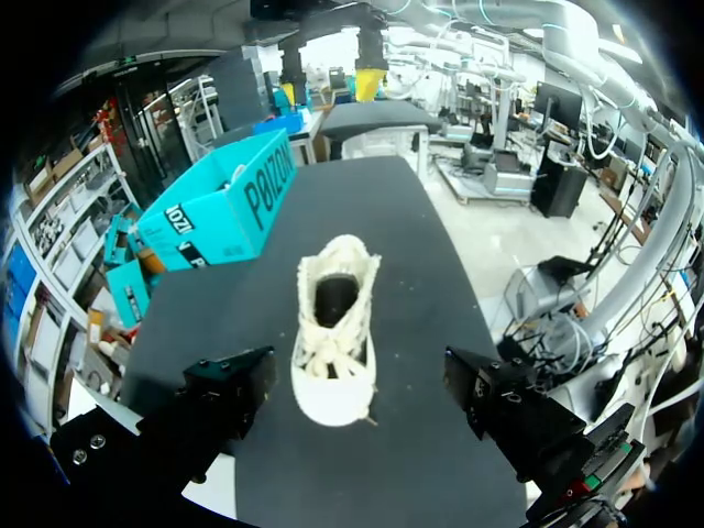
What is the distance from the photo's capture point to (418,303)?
330mm

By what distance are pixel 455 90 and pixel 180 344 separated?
152.07 inches

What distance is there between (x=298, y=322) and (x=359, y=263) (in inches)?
4.93

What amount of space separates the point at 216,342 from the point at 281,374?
0.134 metres

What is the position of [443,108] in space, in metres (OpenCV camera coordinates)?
(1.220, -2.330, 2.581)

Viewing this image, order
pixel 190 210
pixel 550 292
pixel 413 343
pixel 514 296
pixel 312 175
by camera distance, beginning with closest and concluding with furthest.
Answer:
pixel 413 343, pixel 190 210, pixel 312 175, pixel 550 292, pixel 514 296

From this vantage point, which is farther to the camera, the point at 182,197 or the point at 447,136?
the point at 447,136

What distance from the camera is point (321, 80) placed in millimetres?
3424

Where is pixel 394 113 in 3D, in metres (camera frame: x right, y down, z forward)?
(0.233, -1.030, 1.265)

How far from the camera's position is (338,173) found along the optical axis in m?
0.643

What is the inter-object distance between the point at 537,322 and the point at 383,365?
3.034ft

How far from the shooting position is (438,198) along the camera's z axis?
1797 millimetres

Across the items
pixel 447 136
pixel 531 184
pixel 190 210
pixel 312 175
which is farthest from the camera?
pixel 447 136

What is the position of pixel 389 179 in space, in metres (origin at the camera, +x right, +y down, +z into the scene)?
(0.084, -0.244, 0.589)

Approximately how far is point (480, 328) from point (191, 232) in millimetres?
523

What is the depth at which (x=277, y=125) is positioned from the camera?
118.8cm

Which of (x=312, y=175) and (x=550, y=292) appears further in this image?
(x=550, y=292)

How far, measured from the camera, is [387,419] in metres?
0.227

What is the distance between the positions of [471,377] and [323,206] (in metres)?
0.507

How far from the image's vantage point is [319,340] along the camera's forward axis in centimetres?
21.6

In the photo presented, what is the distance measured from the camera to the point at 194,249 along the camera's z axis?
39.5 centimetres

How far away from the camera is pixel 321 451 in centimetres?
20.5

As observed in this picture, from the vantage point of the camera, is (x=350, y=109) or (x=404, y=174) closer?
(x=404, y=174)
